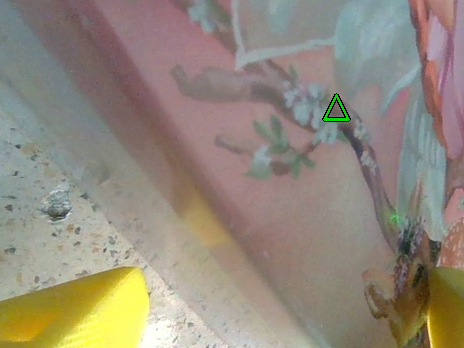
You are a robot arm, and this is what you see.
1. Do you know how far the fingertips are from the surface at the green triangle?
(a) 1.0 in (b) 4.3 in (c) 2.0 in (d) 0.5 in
(c)
